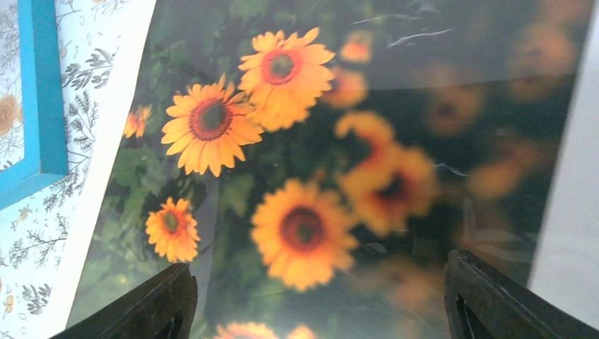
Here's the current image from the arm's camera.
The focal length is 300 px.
How far back from the lens is point (433, 323)? Report lengths in centimeters.
13.1 cm
camera to point (584, 48) distance pls
Report lengths in centimeters.
12.5 cm
Depth reading at point (457, 248)? Report lengths in centimeters.
13.1 cm
What's the spatial distance between point (584, 48) and point (583, 301)? Report lengths in centimeters.
10.1 cm
